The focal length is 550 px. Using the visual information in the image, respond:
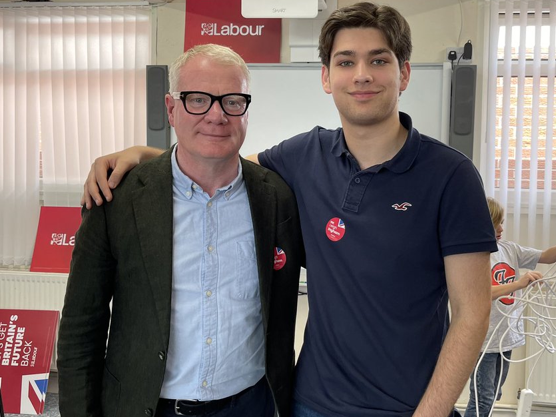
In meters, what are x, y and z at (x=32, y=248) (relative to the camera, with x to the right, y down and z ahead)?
(-1.80, 0.29, 4.18)

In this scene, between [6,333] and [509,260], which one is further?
[6,333]

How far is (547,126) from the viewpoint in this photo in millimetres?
3444

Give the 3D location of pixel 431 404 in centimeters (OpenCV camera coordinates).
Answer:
(37, 47, 130)

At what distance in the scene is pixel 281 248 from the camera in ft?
4.83

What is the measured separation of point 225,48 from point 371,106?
433 millimetres

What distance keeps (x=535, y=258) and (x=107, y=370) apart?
7.59ft

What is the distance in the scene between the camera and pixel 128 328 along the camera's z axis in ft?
4.65

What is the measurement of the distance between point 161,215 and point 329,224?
0.42 metres

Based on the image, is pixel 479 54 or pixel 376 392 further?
pixel 479 54

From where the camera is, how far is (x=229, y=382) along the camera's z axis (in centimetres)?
143

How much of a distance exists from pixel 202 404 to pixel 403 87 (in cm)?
96

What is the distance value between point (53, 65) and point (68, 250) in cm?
133

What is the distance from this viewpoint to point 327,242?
1385 mm

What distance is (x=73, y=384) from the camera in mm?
1427

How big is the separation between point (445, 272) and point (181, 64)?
0.86m

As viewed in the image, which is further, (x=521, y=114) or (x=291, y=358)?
(x=521, y=114)

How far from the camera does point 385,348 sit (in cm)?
134

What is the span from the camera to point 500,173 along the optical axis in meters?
3.53

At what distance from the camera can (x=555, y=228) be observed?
3493 millimetres

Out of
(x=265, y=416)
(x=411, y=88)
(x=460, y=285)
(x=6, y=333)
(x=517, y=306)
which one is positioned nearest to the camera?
(x=460, y=285)

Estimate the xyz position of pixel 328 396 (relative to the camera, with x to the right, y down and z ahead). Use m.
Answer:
(0.13, 0.47, 1.38)

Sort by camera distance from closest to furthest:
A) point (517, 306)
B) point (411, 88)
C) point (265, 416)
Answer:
point (265, 416), point (517, 306), point (411, 88)
